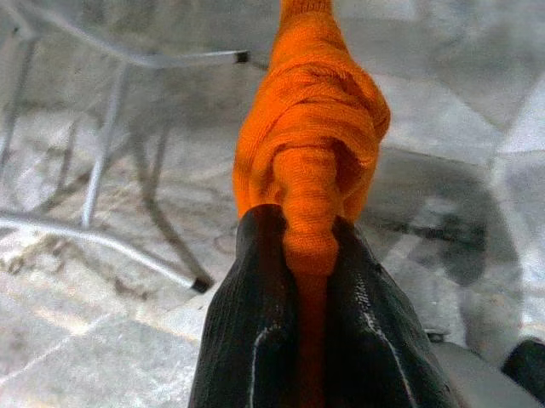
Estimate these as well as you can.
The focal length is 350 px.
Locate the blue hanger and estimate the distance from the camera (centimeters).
No blue hanger visible.
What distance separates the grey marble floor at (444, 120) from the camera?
65.9 cm.
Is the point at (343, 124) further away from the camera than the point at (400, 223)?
No.
